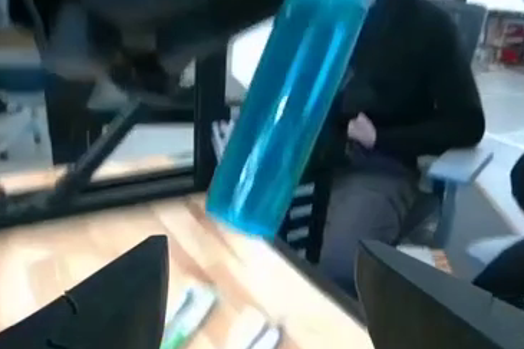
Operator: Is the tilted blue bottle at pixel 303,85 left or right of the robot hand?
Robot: In this image, the tilted blue bottle at pixel 303,85 sits on the gripper's right.
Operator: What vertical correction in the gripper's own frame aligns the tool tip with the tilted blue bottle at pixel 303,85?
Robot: The gripper's vertical error to the tilted blue bottle at pixel 303,85, expressed in its own frame, is 3.7 centimeters up.
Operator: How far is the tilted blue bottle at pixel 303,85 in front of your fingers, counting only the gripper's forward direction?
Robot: Along where the gripper points, the separation between its tips and the tilted blue bottle at pixel 303,85 is 1.8 centimeters.
